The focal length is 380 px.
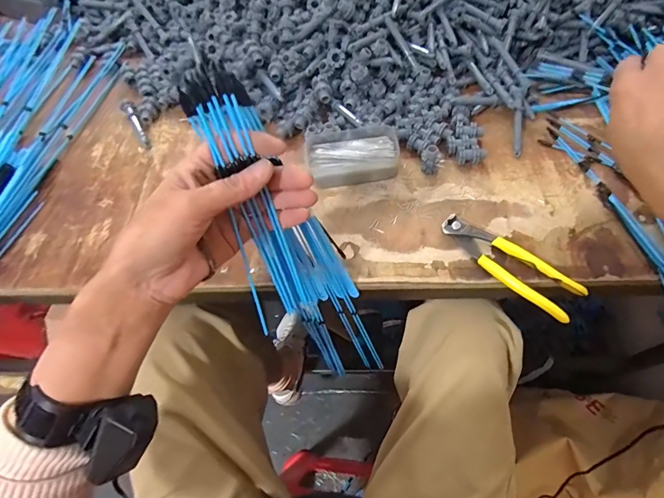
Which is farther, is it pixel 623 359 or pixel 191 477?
pixel 623 359

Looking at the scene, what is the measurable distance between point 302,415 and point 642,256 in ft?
3.208

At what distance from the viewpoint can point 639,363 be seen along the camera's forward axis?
2.814 ft

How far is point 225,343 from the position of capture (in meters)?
0.533

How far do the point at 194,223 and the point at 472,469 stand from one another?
1.274 ft

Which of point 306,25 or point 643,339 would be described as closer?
point 306,25

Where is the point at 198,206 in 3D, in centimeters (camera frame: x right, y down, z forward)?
(-8.3, -2.7, 25.3)

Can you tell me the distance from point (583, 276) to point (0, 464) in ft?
1.749

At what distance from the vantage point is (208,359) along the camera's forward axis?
1.683ft

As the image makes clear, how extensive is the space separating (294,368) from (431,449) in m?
0.522

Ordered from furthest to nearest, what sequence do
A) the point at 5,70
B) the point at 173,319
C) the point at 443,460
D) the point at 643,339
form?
the point at 643,339
the point at 5,70
the point at 173,319
the point at 443,460

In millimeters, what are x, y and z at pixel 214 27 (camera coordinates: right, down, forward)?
(-179, -344, 615)

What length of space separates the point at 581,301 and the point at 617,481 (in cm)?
44.1

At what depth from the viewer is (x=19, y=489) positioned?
0.936 ft

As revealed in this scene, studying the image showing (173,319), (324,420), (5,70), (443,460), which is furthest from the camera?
(324,420)

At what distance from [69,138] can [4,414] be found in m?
0.442

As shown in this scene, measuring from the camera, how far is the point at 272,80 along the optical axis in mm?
558

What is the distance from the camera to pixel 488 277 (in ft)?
1.359

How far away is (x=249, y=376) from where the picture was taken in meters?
0.568

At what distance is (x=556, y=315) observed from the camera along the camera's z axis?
0.368 meters

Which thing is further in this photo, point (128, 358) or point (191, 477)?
point (191, 477)

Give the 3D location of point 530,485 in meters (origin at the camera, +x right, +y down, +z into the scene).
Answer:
(0.344, 0.409, 0.626)

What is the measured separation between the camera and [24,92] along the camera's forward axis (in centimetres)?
62.5
